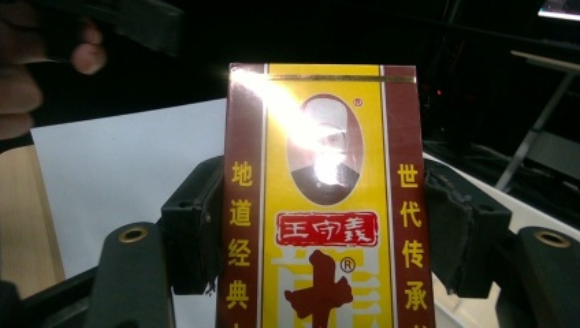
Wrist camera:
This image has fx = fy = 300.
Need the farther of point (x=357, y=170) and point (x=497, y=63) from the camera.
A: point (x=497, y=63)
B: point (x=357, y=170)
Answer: A
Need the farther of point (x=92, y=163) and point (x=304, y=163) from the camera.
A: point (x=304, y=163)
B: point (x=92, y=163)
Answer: B
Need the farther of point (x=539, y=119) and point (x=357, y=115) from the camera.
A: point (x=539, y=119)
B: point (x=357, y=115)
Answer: A
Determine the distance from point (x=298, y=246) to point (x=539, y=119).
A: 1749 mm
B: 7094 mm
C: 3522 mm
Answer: A
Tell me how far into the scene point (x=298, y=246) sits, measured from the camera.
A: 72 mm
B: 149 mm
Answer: A
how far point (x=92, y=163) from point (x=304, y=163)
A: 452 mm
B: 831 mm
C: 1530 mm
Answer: A
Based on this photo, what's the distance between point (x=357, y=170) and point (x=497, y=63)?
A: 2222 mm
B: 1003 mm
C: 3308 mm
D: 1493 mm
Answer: A
